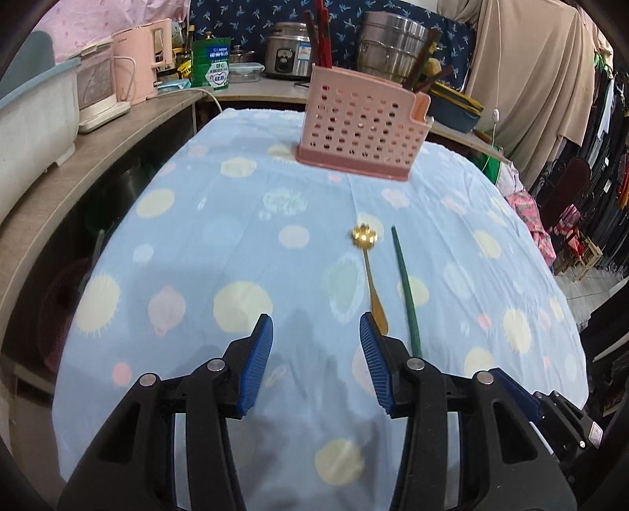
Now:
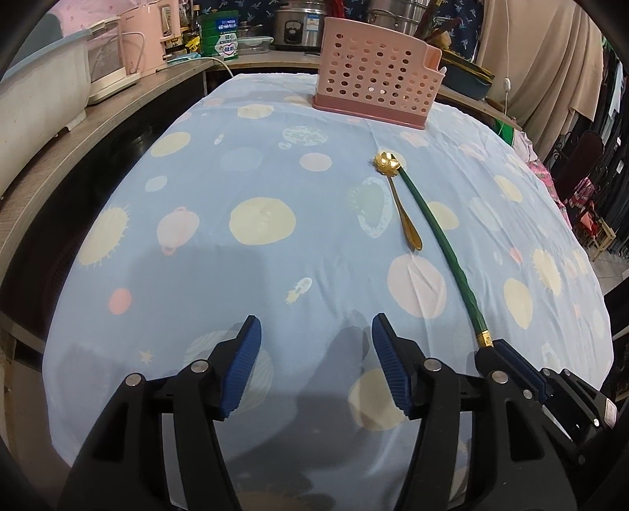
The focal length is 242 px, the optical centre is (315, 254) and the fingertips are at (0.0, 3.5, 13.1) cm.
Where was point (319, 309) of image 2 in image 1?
[292, 393]
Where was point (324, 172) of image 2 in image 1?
[301, 249]
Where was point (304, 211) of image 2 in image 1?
[281, 296]
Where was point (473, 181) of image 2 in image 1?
[450, 242]
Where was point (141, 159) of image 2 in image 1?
[128, 215]
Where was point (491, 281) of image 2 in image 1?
[454, 354]
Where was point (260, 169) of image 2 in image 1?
[240, 245]
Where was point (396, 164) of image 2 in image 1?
[372, 239]
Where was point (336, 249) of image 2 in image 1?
[308, 336]
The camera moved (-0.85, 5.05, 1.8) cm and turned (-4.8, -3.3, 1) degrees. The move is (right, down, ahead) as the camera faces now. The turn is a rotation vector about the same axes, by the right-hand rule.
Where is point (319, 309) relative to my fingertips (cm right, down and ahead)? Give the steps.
Match in image 1: (292, 393)
Lens distortion: too large to triangulate
Depth by eye ≈ 13.5 cm
Right of the camera = (x - centre x) · depth / focal length = (319 - 315) · 13.5 / 242 = 0.2 cm
Down from the camera = (y - centre y) · depth / focal length = (309 - 254) · 13.5 / 242 = 3.1 cm
Offset = (right, down, depth) - fingertips = (0.2, 3.1, 13.5) - (0.0, 3.5, 13.1) = (0.2, -0.4, 0.4) cm
Between the fingers? maybe
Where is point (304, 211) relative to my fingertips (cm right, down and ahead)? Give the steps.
Match in image 1: (281, 296)
Lens distortion: small
Corrected for the turn = (281, 296) rotated by (4.8, 3.3, -1) degrees = (296, 276)
Disparity in y = 276 - 211 = 65 px
Pixels from centre = 276 - 254 = 22 px
Depth = (focal length · move down - pixels from centre · move ahead) / disparity = (242 · 5.05 - 22 · 1.8) / 65 = (1222.1 - 39.6) / 65 = 1182.5 / 65 = 18.2 cm
Right of the camera = (x - centre x) · depth / focal length = (304 - 315) · 18.2 / 242 = -0.8 cm
Down from the camera = (y - centre y) · depth / focal length = (211 - 254) · 18.2 / 242 = -3.2 cm
Offset = (right, down, depth) - fingertips = (-0.8, -3.2, 18.2) - (0.0, 3.5, 13.1) = (-0.8, -6.7, 5.1) cm
Between the fingers? no
